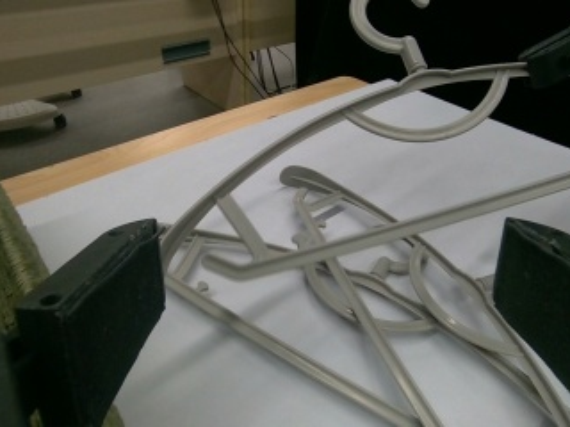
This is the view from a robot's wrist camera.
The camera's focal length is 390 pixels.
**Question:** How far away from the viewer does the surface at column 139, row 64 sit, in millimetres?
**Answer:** ~1432 millimetres

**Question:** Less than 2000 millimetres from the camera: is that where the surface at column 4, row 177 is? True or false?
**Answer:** true

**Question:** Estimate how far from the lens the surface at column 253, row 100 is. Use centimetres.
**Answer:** ~183.7 centimetres

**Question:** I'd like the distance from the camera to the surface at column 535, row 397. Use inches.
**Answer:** ~10.0 inches

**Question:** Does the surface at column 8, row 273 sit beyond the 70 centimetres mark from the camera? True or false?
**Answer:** false

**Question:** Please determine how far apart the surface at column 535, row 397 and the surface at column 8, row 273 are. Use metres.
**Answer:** ~0.411 metres

